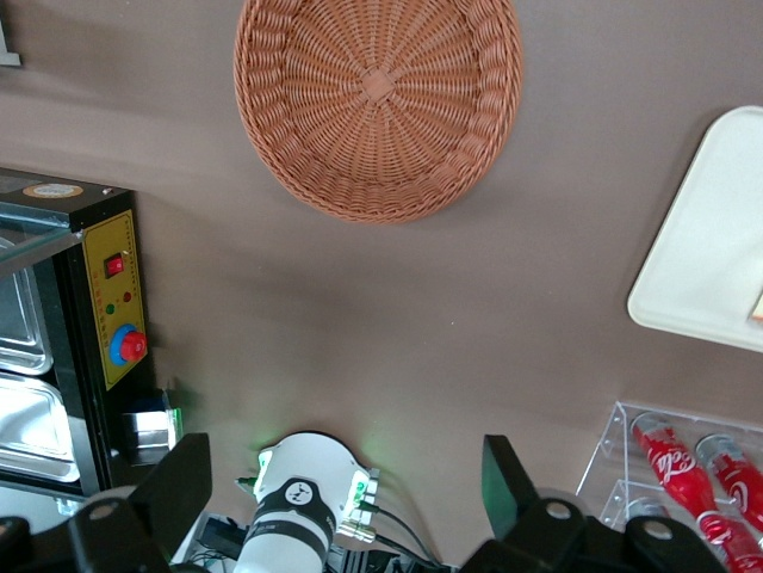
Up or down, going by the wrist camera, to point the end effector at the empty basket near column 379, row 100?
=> Up.
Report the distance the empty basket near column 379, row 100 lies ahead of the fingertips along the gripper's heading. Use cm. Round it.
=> Approximately 39 centimetres.
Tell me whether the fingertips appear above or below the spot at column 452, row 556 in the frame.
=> Above.
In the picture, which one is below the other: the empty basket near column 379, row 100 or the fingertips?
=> The fingertips.
